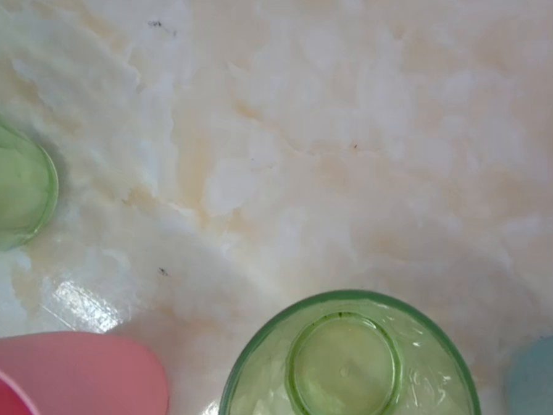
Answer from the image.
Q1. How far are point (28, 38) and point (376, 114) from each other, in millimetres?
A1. Somewhere around 198 millimetres.

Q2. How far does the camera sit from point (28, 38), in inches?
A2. About 10.4 inches.

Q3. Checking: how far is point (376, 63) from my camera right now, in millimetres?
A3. That's 233 millimetres.

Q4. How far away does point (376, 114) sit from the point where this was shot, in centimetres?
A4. 22.9 centimetres or so.

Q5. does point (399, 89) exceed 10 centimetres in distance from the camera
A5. yes

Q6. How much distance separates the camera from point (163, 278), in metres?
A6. Maybe 0.232 metres.

